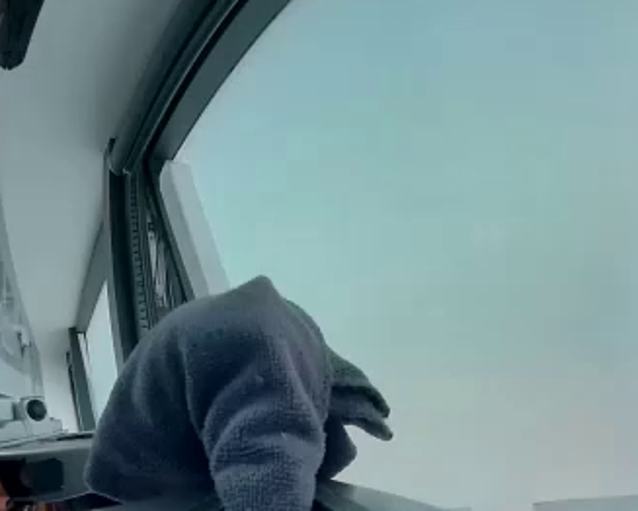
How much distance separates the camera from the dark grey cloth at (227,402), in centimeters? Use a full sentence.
The range from the camera to the dark grey cloth at (227,402) is 8 cm.

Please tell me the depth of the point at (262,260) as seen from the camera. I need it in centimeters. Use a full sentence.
The z-distance from the camera to the point at (262,260) is 46 cm.

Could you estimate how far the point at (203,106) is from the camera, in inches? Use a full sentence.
In this image, the depth of the point at (203,106) is roughly 20 in.

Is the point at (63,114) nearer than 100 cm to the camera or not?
Yes

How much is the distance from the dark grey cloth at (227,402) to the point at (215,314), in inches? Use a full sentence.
Measured point to point, the dark grey cloth at (227,402) and the point at (215,314) are 1 in apart.

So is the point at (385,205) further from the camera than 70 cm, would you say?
No

